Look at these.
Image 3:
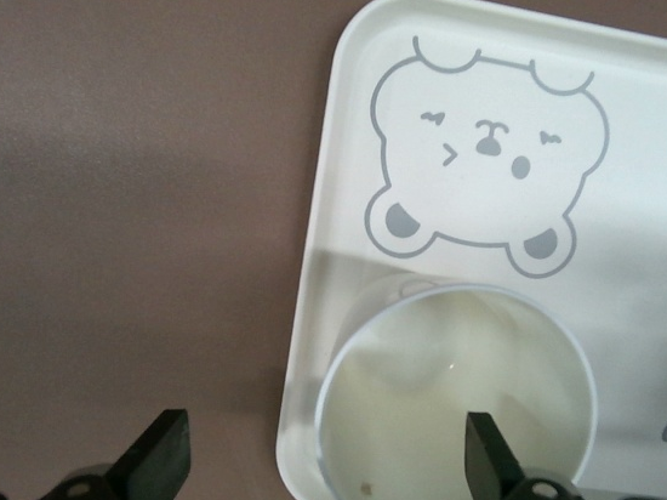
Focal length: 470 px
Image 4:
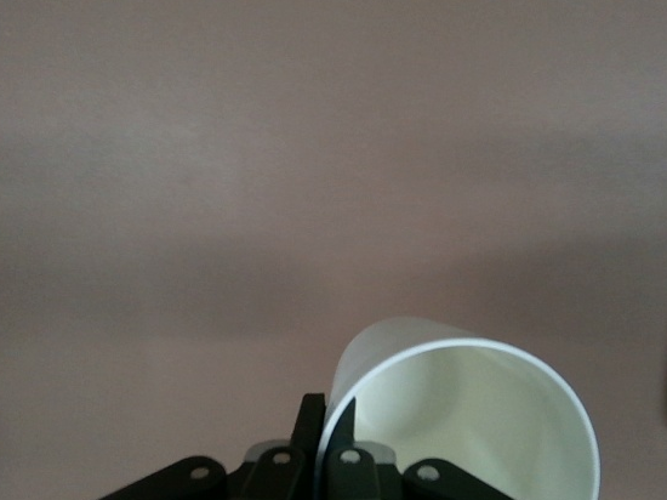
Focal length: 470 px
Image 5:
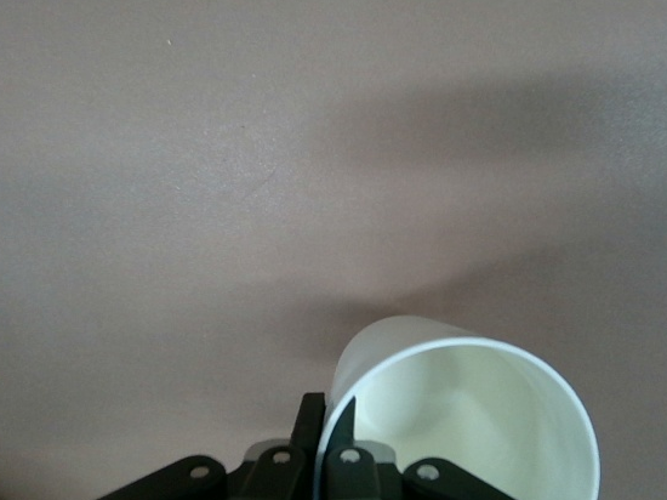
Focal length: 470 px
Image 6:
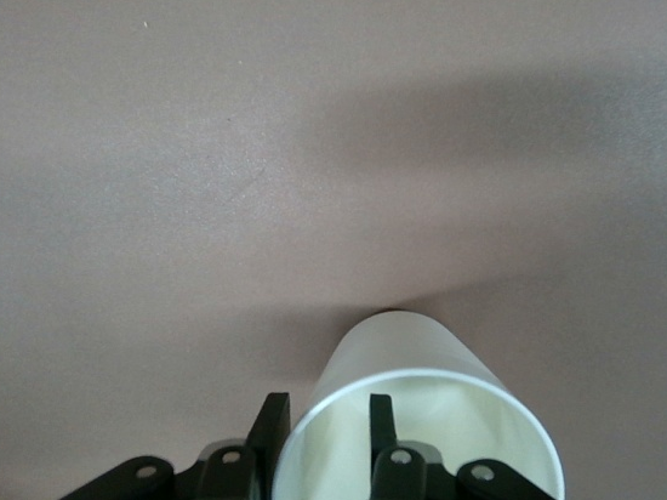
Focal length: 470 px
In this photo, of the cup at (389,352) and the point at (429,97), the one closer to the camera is the cup at (389,352).
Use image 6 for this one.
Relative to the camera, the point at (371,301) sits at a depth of 19.9cm.
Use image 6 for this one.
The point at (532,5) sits 17.0cm from the camera.
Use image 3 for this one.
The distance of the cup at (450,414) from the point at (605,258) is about 9.9cm.
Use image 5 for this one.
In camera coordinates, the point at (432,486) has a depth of 10.4cm.
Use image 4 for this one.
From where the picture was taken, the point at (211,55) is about 32.6cm away.
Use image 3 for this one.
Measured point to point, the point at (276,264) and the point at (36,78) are 12.1cm apart.
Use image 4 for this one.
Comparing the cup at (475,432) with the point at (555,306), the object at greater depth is the point at (555,306).
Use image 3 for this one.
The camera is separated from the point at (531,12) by 18.1cm.
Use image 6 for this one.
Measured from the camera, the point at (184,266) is 20.5cm away.
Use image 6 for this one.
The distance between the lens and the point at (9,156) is 20.5cm.
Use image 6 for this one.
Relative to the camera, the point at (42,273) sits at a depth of 21.4cm.
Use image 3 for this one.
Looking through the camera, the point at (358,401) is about 18.6cm away.
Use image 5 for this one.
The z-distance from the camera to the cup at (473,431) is 19.4cm.
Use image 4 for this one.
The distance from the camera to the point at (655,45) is 30.0cm.
